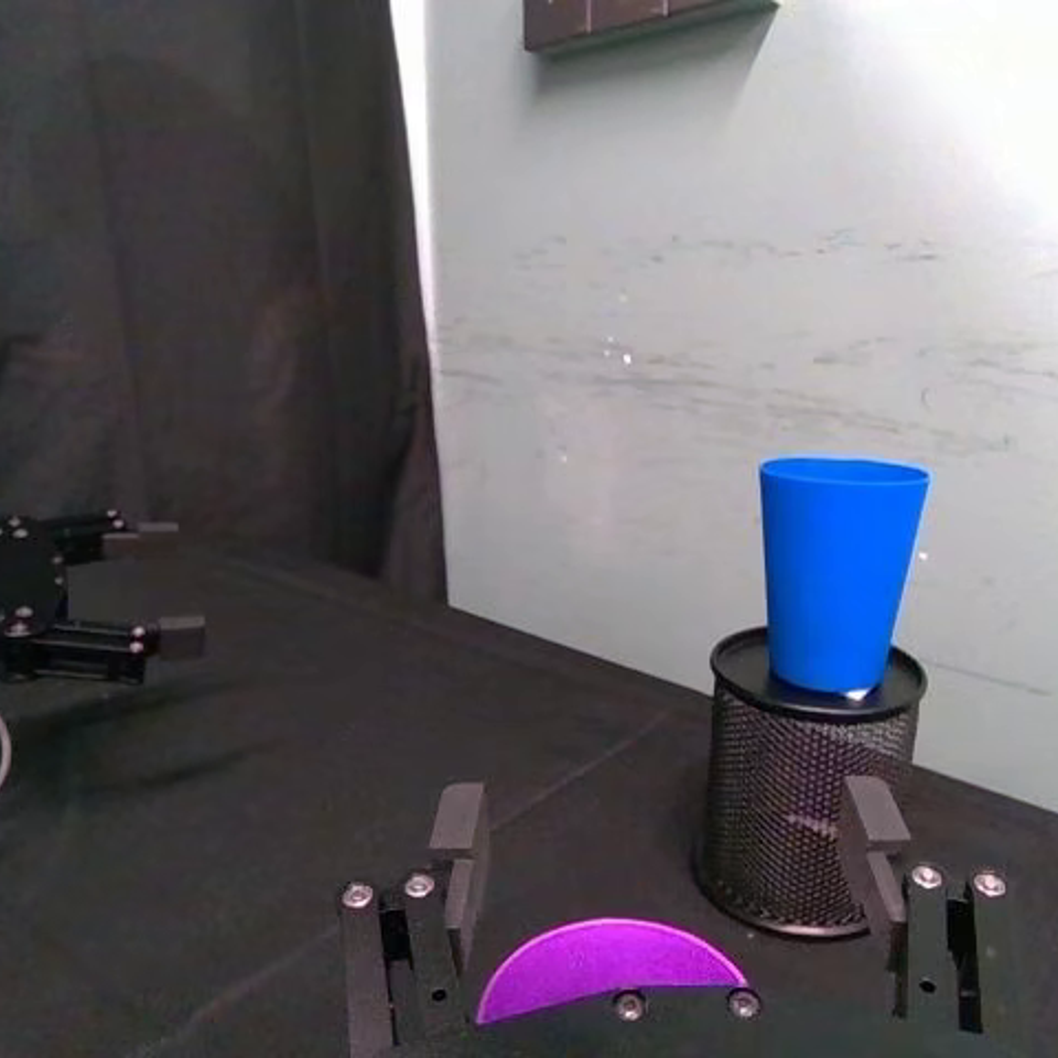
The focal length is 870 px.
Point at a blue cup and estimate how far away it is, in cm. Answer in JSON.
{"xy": [838, 516], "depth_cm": 30.3}
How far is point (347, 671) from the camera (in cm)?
56.6
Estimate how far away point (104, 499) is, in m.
0.824
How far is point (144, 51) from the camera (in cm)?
77.1
